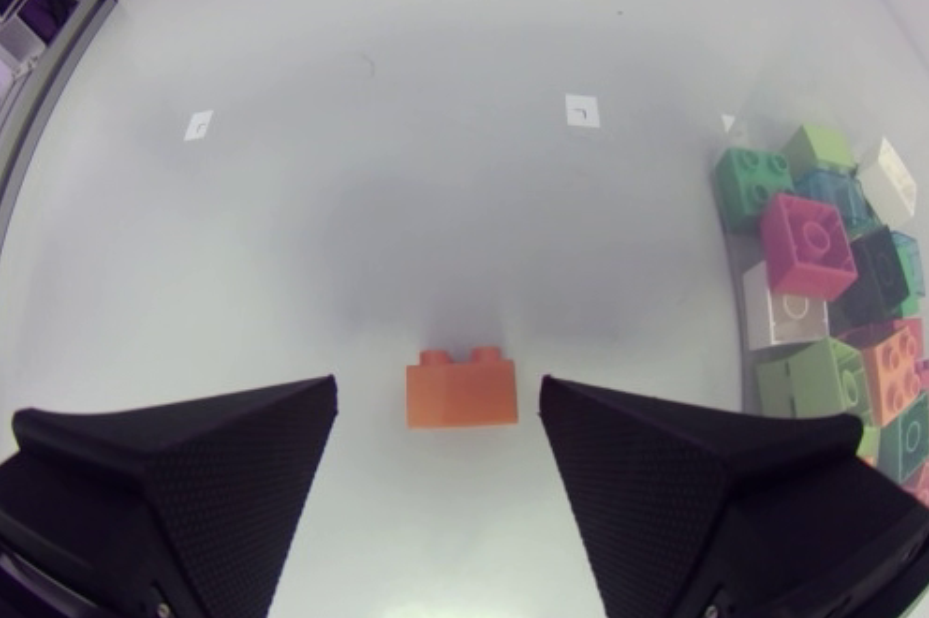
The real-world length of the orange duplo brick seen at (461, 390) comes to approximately 3.0cm.
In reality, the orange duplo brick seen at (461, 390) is 1.9cm wide.
